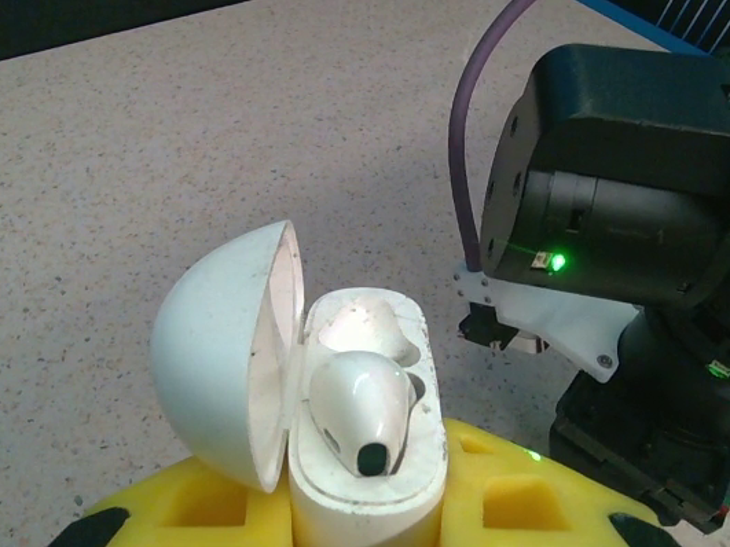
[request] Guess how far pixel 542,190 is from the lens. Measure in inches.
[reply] I'd say 5.5 in.
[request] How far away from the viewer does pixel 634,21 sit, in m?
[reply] The depth is 0.676 m.
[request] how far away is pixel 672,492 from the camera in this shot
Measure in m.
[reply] The camera is 0.196 m from pixel 672,492.
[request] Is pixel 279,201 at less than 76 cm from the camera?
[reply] yes
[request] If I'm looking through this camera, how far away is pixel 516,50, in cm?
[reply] 57.6 cm or so.
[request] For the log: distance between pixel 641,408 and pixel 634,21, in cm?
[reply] Approximately 64.4 cm.
